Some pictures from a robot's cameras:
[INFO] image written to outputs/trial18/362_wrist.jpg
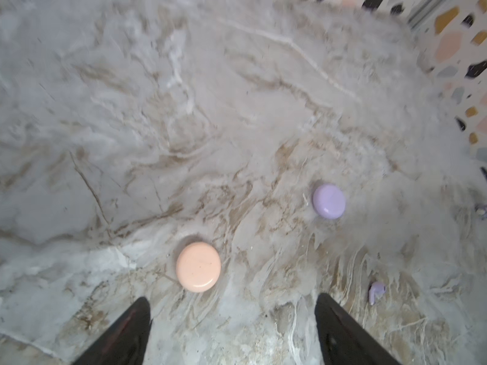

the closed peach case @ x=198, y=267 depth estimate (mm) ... 217
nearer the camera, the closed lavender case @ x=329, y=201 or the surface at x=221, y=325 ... surface at x=221, y=325
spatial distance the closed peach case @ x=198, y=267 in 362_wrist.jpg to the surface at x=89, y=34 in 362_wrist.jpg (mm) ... 324
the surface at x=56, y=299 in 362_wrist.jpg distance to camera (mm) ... 182
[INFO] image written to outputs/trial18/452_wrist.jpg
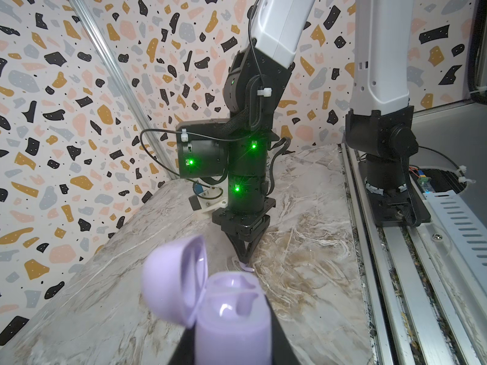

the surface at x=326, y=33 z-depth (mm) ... 593
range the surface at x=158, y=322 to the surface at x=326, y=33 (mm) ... 752
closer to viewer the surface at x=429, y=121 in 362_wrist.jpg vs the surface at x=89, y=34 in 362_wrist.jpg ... surface at x=89, y=34 in 362_wrist.jpg
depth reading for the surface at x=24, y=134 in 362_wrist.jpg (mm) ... 215
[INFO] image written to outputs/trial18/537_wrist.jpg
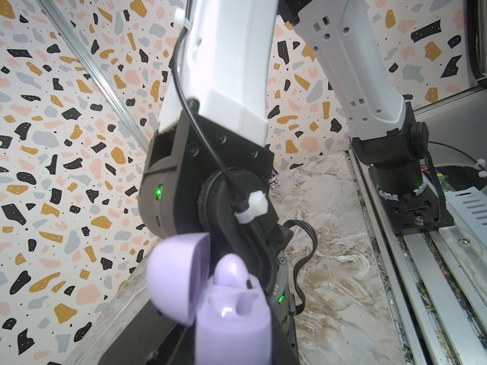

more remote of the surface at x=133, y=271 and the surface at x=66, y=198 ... surface at x=133, y=271
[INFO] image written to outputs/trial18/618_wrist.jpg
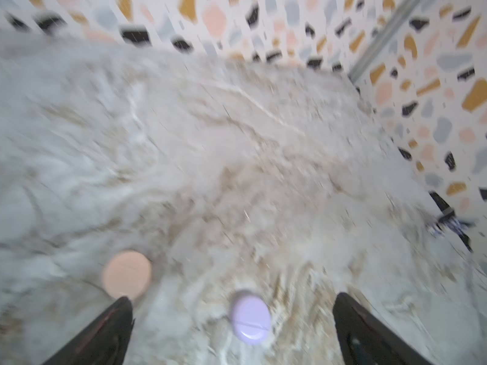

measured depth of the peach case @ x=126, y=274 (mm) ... 220
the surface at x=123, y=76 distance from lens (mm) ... 386
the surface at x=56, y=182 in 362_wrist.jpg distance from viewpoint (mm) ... 211
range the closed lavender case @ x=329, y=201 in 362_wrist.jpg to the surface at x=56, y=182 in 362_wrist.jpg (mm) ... 342
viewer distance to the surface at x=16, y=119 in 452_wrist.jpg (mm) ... 513
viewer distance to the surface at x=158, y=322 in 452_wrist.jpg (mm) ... 334
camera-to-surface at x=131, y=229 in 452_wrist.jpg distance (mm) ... 655
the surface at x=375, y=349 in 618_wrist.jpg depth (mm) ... 67
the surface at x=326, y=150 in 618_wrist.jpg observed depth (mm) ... 480
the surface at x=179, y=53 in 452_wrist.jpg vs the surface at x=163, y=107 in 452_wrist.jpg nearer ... surface at x=179, y=53 in 452_wrist.jpg
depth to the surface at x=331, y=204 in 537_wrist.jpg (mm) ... 462
